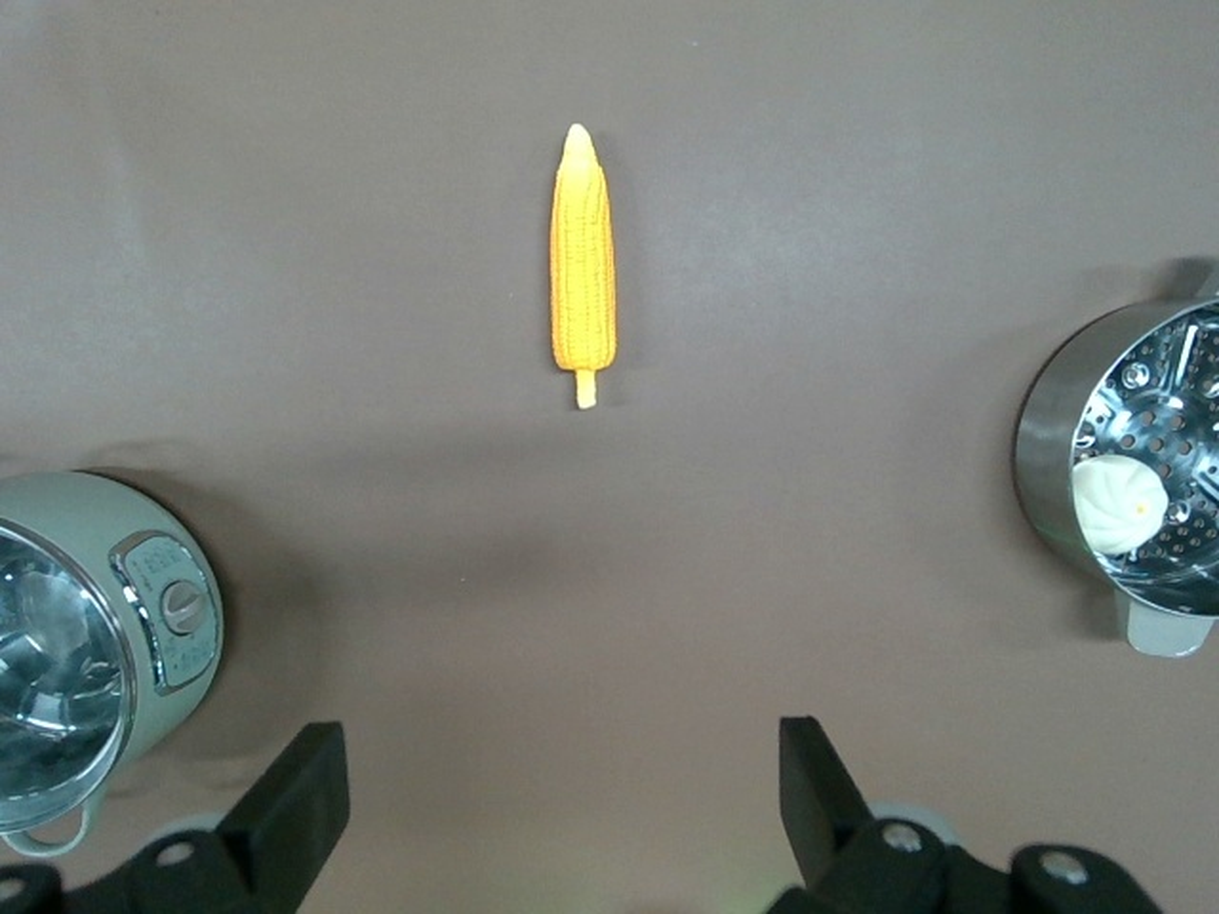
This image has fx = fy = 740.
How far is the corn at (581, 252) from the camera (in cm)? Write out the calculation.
Real span ≈ 20.7 cm
Edges: (577, 124), (586, 408)
Apparent span = √((586 - 577)² + (408 - 124)²) = 284 px
Depth = focal length · real span / apparent span = 740 · 20.7 / 284 = 53.9 cm
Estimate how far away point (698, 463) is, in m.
0.607
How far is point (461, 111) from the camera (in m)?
0.565
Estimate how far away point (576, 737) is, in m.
0.651
